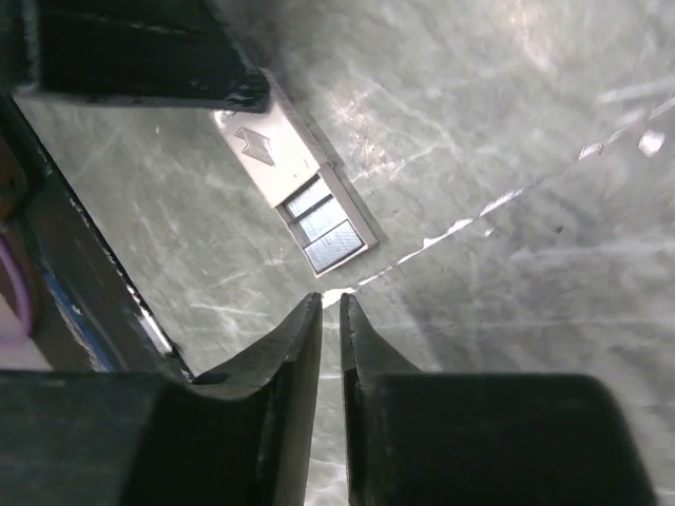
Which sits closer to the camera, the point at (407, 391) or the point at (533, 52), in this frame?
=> the point at (407, 391)
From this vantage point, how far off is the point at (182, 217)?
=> 22.6 centimetres
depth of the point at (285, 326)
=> 10.8 centimetres
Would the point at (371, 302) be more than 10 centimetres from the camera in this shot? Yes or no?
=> yes
